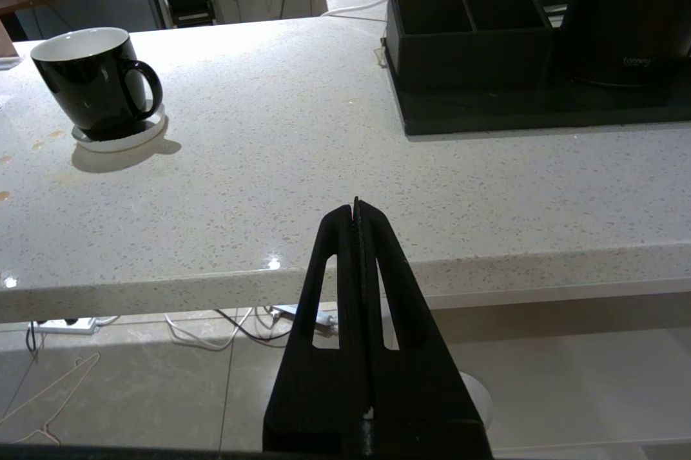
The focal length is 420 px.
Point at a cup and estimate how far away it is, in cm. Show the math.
Position in the image: (87, 62)
Edges: (61, 106), (135, 56)
Size in pixels = √((135 - 61)² + (106 - 56)²) = 89 px
True size ≈ 8.5 cm
Distance = focal length × true size / size in pixels = 420 × 8.5 / 89 = 40.1 cm
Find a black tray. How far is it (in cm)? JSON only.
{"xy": [476, 115], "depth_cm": 41.8}
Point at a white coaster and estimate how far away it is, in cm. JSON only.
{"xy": [155, 121], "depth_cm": 42.4}
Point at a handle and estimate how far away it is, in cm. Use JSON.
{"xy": [133, 65], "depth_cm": 40.7}
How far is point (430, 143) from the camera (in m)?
0.39
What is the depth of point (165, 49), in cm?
56.6
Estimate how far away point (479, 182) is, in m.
0.35
